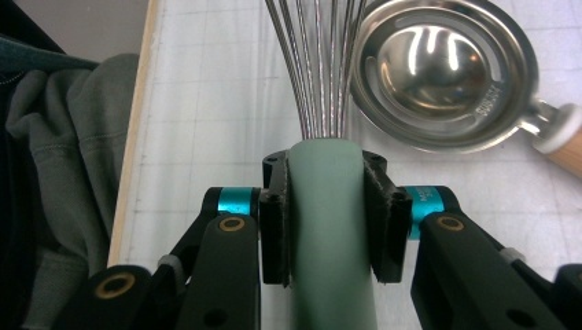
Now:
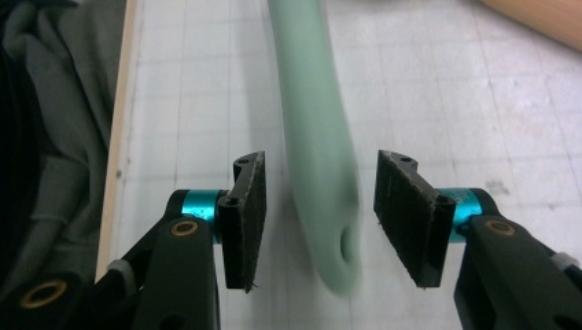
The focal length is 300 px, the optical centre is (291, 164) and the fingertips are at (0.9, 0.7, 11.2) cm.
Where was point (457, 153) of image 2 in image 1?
out of view
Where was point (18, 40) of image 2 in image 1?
[21, 121]
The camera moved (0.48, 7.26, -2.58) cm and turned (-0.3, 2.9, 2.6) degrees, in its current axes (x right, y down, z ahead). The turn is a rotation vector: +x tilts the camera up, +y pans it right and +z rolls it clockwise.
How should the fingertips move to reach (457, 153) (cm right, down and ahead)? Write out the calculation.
Match in image 1: out of view, so can't triangulate
Depth by eye ~ 12.6 cm
Right of the camera = (x - centre x) * depth / focal length = (457 - 291) * 12.6 / 300 = 7.0 cm
Down from the camera = (y - centre y) * depth / focal length = (153 - 164) * 12.6 / 300 = -0.5 cm
From the fingertips = (right, down, depth) - fingertips = (7.0, -0.5, 12.6) - (0.9, 0.7, 11.2) = (6.1, -1.2, 1.4) cm
Between the fingers? no
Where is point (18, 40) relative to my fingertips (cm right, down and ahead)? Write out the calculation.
Match in image 1: (21, 121)
Lens distortion: small
Corrected for the turn = (21, 121) rotated by (0.3, -2.9, -2.6) degrees = (-10, 131)
Shift in y = 131 - 40 = 91 px
Pixels from centre = 131 - 164 = -33 px
Depth = (focal length * move down - pixels from centre * move ahead) / shift = (300 * 7.26 - (-33) * (-2.58)) / 91 = (2178 - 85.14) / 91 = 2092.86 / 91 = 23.0 cm
Right of the camera ~ -21.1 cm
Down from the camera ~ -9.6 cm
From the fingertips = (right, down, depth) - fingertips = (-21.1, -9.6, 23.0) - (0.9, 0.7, 11.2) = (-22.0, -10.3, 11.8) cm
Between the fingers? no
